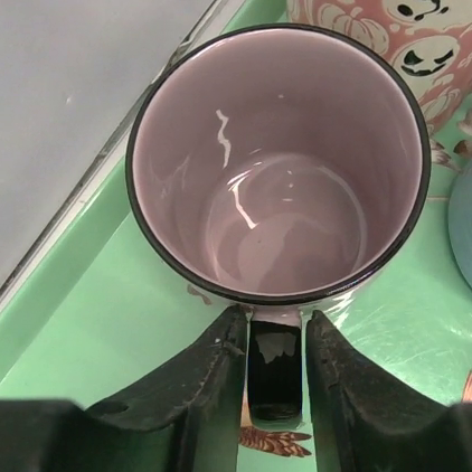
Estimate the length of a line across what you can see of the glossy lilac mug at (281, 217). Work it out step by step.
Physical size ~ 7.9 cm
Edge pixels: (133, 129), (374, 273)
Size in the image = sqrt((374 - 133)**2 + (273 - 129)**2) = 281 px
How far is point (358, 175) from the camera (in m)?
0.173
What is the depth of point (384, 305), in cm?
21.5
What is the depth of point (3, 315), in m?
0.206
